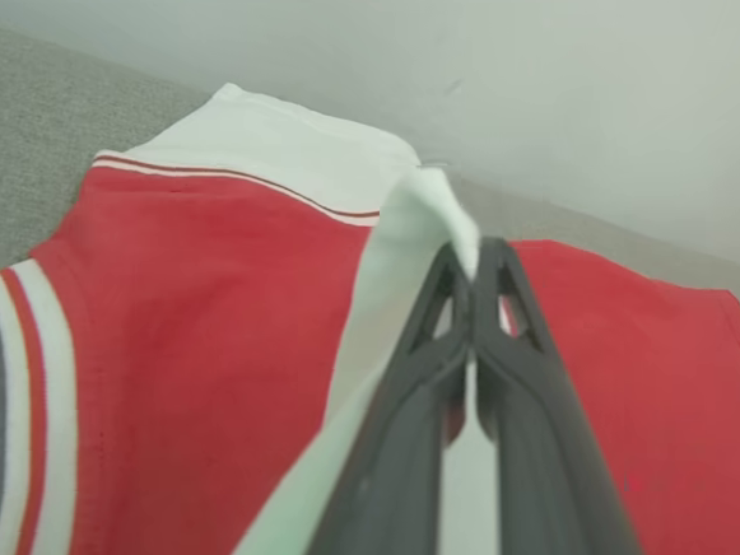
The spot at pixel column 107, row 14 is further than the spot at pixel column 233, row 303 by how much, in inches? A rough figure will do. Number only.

8

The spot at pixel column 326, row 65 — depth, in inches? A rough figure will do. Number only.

19

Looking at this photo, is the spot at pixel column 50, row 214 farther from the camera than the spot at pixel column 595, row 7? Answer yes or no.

no

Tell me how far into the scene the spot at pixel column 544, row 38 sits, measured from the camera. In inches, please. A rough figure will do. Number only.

20

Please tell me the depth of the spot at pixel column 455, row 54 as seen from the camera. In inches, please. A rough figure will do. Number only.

20

